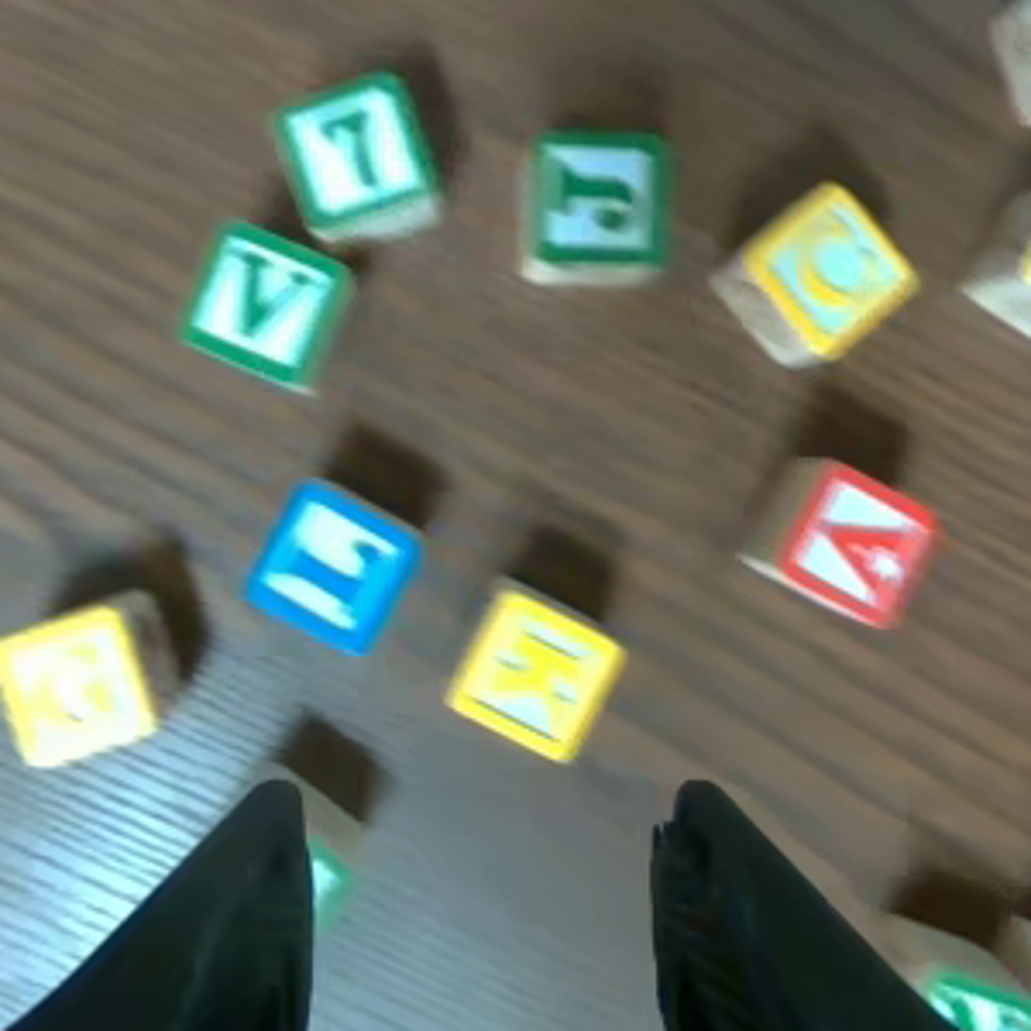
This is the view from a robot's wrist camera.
**Which side edge of the image, right or left, would the block at (816, 280) reach if pushed sideways along the longest route out?**
left

**For a viewer looking at a mirror reflection of this photo, which item sits on the left-hand side, the block at (816, 280) or the yellow-faced cube at (541, 671)?**
the block

